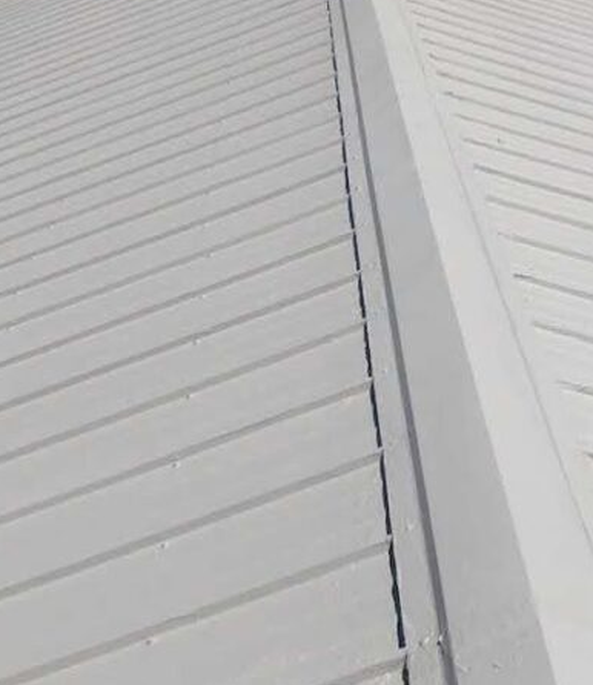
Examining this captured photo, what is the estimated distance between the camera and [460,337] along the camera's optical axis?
14.0 ft

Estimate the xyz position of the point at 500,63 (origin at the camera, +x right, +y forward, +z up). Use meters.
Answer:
(1.12, 7.40, 1.53)

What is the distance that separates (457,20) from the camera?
8.10 metres

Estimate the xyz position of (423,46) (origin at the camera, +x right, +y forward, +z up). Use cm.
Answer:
(68, 721, 158)

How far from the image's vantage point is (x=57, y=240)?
244 inches

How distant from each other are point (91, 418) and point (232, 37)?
4.13 m

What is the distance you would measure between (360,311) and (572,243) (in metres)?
1.11

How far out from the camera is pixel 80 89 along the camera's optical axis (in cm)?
853

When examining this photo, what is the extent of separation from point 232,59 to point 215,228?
2.47 meters

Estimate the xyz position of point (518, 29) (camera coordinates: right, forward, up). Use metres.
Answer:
(1.38, 8.35, 1.95)

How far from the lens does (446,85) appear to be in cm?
669

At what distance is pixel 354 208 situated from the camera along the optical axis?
209 inches

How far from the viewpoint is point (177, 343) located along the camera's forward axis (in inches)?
195

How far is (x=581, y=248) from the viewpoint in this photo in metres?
5.30

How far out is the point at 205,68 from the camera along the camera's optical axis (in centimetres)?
781

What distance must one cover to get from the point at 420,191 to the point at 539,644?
241 centimetres
